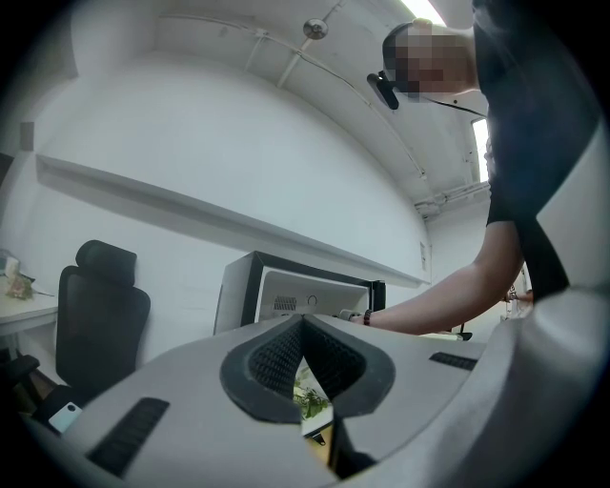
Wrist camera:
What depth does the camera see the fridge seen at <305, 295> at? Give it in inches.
21.2 in

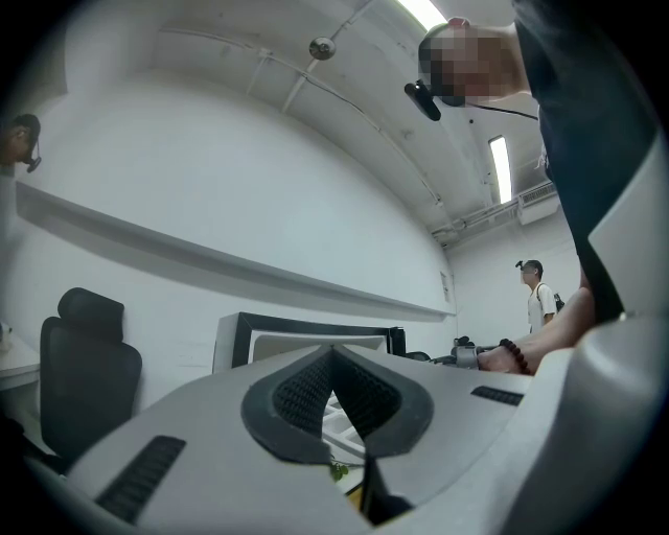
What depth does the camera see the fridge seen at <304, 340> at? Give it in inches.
10.3 in

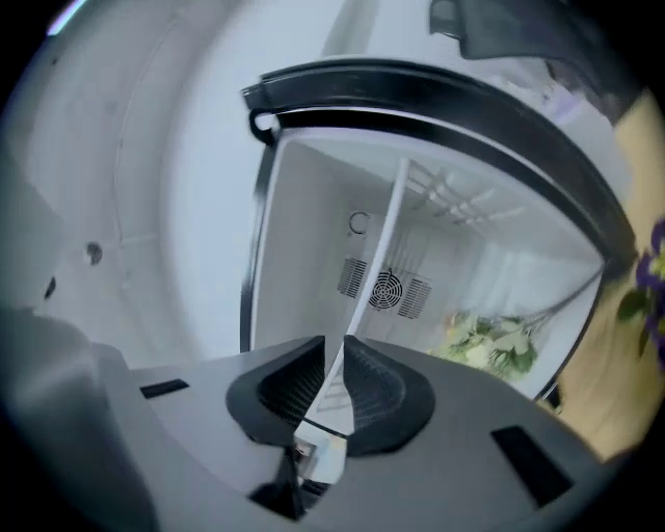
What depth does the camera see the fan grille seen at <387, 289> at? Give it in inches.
13.3 in

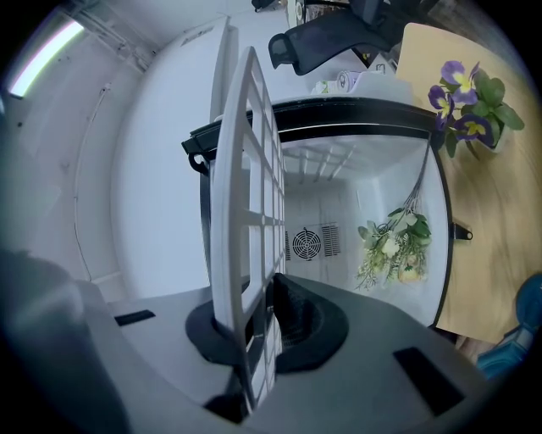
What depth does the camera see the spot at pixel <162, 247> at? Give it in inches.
31.0 in

